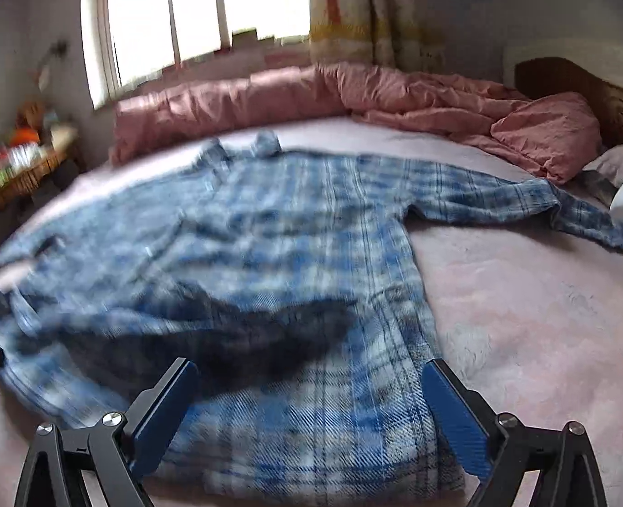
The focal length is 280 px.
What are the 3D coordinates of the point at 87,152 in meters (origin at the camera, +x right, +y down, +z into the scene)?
(-1.310, -0.639, 1.178)

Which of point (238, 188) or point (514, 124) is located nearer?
point (238, 188)

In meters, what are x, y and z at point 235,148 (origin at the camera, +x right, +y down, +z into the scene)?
(-0.192, -0.273, 0.665)

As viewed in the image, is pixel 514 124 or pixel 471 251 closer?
pixel 471 251

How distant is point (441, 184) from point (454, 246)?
0.168m

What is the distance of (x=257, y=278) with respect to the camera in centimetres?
23.2

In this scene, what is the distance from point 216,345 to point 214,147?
0.549 meters

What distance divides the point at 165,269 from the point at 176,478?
20.0 centimetres

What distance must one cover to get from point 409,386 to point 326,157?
1.484 feet

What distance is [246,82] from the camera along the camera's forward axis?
876 mm

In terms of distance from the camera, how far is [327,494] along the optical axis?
8.2 cm

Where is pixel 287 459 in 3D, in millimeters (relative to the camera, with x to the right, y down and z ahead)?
(-10, 89, 97)

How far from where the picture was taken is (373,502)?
80mm

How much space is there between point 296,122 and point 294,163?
50.6 cm

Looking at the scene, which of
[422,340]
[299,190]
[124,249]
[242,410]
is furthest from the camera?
[299,190]

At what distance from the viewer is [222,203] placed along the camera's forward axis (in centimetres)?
38.6

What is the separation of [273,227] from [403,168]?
26.0 centimetres

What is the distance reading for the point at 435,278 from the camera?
0.211 m

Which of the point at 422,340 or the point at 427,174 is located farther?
the point at 427,174

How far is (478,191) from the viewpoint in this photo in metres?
0.295

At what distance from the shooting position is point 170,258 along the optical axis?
0.267 metres

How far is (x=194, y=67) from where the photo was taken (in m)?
1.032

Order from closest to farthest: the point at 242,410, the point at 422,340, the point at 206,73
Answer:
the point at 242,410 → the point at 422,340 → the point at 206,73
